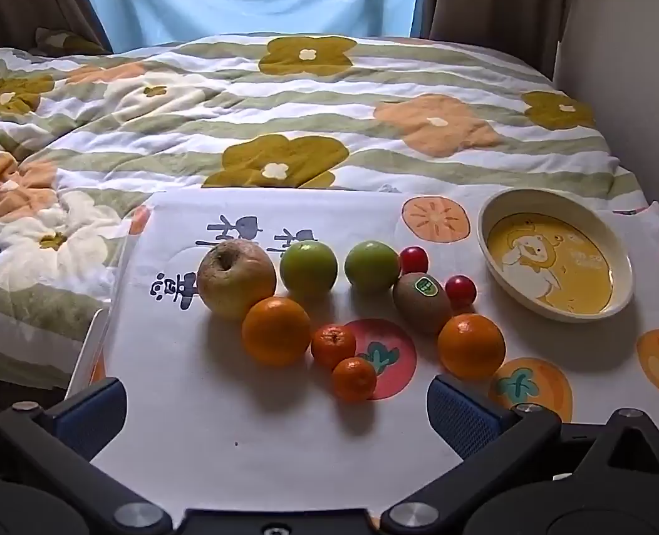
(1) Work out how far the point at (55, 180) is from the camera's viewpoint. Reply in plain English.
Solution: The depth at the point at (55, 180) is 91 centimetres.
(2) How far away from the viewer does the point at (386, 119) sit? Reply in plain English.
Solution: Seen from the camera, the point at (386, 119) lies at a depth of 105 centimetres.
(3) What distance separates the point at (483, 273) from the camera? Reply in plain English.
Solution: The point at (483, 273) lies at roughly 49 centimetres from the camera.
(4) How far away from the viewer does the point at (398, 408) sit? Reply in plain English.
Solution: The distance from the camera to the point at (398, 408) comes out to 39 centimetres.
